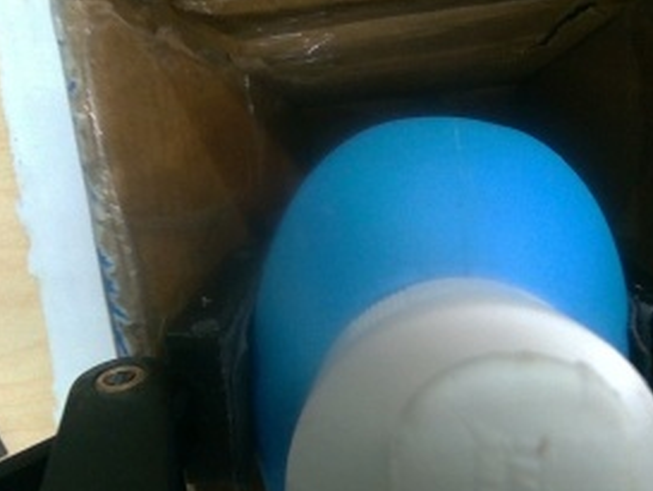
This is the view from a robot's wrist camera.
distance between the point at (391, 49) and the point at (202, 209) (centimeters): 8.1
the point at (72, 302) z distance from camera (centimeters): 26.1
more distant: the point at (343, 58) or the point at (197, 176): point at (343, 58)
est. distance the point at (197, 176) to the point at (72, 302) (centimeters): 19.1
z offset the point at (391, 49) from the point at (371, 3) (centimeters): 3.2
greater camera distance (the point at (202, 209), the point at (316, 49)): point at (316, 49)
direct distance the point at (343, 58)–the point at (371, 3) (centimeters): 3.4
